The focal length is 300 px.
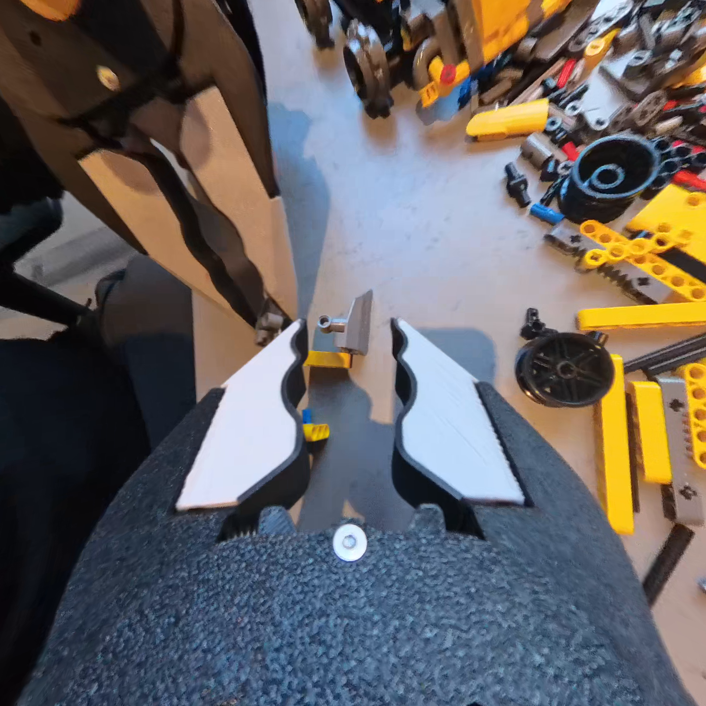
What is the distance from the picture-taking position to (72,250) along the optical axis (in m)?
1.368

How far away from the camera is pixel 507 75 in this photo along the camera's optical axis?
16.3 cm

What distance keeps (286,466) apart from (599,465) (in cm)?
13.3

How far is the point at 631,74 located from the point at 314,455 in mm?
250

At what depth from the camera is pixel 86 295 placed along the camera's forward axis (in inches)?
50.31

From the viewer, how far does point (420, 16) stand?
14.9 centimetres

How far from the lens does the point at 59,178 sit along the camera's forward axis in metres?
0.126

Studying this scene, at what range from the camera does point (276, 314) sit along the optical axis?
159 millimetres

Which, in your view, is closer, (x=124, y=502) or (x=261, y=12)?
(x=124, y=502)

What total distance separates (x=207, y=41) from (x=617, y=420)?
210 mm

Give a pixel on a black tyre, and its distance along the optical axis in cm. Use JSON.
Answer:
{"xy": [611, 177], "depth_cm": 13.5}

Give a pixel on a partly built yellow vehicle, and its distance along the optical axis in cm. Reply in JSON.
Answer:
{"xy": [496, 27], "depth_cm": 14.2}

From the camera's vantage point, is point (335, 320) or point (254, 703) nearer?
point (254, 703)

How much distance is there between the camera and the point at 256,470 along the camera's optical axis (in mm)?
68

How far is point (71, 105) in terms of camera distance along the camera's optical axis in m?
0.110

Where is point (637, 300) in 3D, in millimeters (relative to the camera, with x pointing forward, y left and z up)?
(131, -126, 23)

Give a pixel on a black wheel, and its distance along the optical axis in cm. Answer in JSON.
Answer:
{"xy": [563, 368], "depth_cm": 12.3}

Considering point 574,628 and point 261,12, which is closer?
point 574,628

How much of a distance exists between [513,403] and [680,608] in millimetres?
91

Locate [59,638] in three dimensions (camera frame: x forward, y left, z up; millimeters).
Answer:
(44, 44, -42)
